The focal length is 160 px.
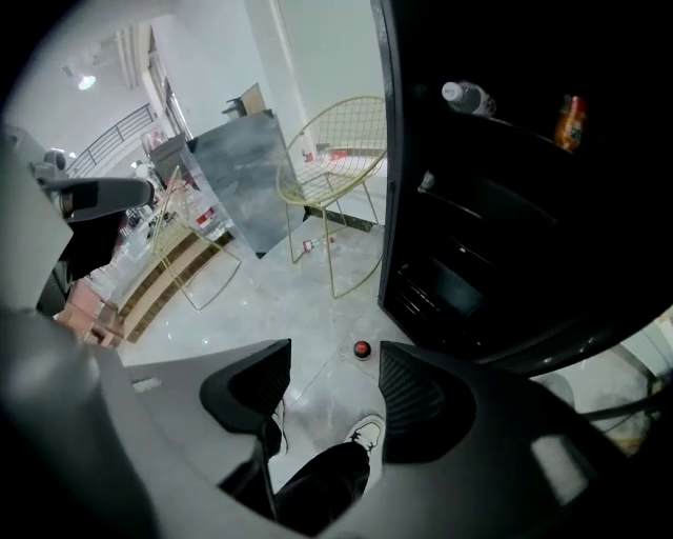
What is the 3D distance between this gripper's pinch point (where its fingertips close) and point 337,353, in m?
0.566

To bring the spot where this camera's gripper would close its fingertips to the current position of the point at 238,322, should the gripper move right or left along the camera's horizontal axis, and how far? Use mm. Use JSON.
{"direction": "left", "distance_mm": 500}

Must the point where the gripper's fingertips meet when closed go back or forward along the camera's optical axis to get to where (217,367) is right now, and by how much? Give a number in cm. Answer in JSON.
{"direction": "back", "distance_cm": 5.9}

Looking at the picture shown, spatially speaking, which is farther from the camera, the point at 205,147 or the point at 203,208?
the point at 203,208

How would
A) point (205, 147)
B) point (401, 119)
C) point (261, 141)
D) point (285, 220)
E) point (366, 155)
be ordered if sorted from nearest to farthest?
point (401, 119)
point (205, 147)
point (261, 141)
point (366, 155)
point (285, 220)

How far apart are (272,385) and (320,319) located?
2.133ft

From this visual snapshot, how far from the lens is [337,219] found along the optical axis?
108.7 cm

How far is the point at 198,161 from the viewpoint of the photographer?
1.781 ft

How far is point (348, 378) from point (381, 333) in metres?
0.215

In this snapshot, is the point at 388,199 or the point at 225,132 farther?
the point at 225,132

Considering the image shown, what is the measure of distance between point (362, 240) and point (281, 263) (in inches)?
20.46

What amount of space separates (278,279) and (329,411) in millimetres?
691

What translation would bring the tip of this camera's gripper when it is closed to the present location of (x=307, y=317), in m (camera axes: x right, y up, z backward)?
(-0.110, -0.199, -0.603)

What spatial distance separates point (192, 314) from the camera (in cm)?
85.0

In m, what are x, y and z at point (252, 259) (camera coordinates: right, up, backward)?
(-0.565, 0.022, -1.060)

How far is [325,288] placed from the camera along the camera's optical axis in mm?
788

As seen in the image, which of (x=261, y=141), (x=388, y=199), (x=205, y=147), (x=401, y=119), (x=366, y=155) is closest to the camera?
(x=401, y=119)

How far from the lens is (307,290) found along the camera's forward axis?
0.808 meters

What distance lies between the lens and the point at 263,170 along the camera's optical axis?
0.823 meters

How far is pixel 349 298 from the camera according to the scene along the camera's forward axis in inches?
28.70

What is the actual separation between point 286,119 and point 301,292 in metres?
1.039

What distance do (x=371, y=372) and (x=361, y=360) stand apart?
0.058 meters

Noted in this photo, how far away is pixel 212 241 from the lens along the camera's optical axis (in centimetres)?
116.0

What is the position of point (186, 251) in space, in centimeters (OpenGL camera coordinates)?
(-138.7, 10.9, -120.3)

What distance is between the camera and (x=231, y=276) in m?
0.998

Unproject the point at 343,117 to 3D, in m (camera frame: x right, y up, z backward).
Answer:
(0.062, 0.869, -0.761)
